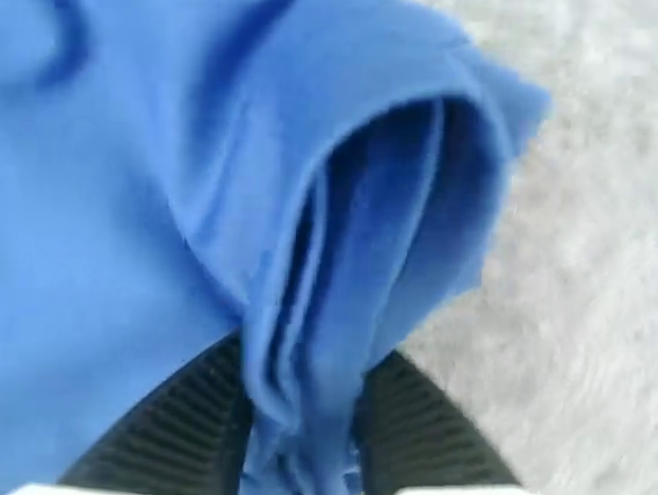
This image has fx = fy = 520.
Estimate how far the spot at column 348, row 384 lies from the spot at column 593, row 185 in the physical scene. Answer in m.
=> It's about 0.116 metres.
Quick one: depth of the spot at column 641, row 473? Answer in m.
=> It's roughly 0.250 metres from the lens.
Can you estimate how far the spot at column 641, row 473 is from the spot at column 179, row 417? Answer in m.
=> Approximately 0.247 metres.
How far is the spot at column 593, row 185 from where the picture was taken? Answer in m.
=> 0.177 metres or so.
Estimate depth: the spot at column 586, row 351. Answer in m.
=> 0.207 metres or so.
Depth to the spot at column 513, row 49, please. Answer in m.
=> Looks like 0.149 metres.
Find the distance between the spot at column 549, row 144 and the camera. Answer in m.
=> Its depth is about 0.165 metres.
